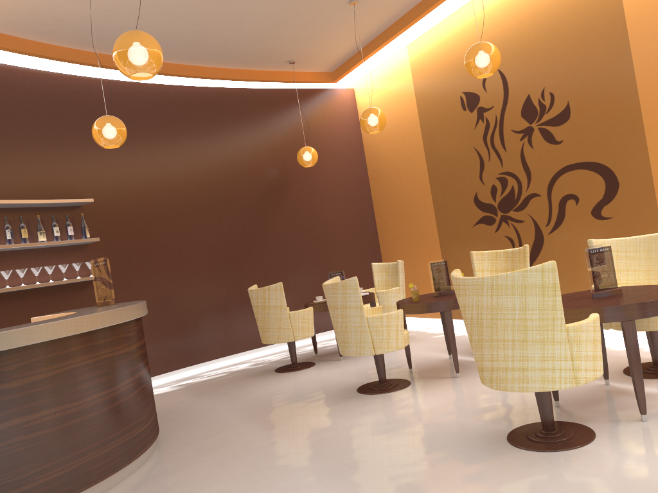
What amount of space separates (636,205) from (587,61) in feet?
4.72

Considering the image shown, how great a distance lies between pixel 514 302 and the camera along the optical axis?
2931 mm

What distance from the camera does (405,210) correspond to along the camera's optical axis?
832 centimetres

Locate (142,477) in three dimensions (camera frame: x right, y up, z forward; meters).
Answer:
(-1.20, -1.49, 3.67)

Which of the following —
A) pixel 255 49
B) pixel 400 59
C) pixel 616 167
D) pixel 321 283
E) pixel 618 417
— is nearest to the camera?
pixel 618 417

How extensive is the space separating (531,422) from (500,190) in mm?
3604

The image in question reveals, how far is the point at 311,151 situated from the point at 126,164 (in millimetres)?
2429

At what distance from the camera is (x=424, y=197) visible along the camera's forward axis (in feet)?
25.9

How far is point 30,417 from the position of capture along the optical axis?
3152 mm

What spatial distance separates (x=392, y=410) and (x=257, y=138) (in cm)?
509

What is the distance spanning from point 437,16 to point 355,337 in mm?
4315

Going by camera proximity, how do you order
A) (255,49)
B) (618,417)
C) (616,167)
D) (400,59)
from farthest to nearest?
(400,59) > (255,49) > (616,167) > (618,417)

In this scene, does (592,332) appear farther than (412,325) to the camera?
No

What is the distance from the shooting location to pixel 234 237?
7.90 metres

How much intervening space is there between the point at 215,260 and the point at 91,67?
2.82 meters

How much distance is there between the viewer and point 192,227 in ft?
24.7

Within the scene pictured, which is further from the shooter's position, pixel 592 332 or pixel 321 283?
pixel 321 283

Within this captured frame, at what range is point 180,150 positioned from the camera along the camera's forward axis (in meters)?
7.55

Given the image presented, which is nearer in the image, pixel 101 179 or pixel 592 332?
pixel 592 332

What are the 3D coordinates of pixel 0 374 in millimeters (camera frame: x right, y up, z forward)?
(-1770, -690, 3069)

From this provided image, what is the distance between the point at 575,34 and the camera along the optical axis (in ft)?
17.9

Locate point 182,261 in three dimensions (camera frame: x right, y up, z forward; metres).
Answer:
(-1.90, -0.20, 7.40)

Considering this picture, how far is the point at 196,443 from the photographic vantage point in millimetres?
4240
